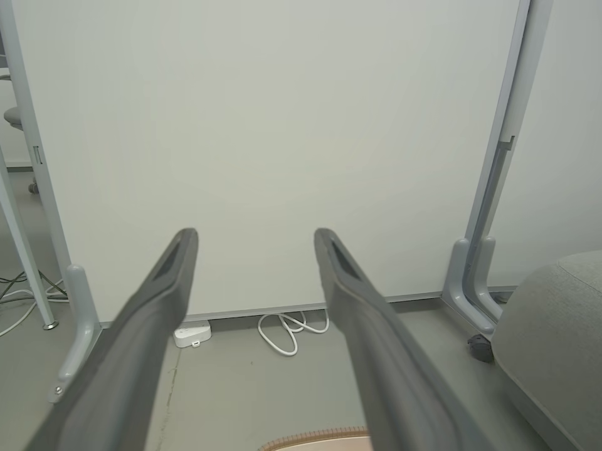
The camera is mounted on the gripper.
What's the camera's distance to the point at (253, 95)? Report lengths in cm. 58.6
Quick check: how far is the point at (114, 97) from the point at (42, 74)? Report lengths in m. 0.130
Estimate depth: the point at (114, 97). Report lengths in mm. 527
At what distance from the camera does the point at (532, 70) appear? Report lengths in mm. 696
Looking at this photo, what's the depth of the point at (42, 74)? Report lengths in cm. 48.2
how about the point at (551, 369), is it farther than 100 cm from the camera no
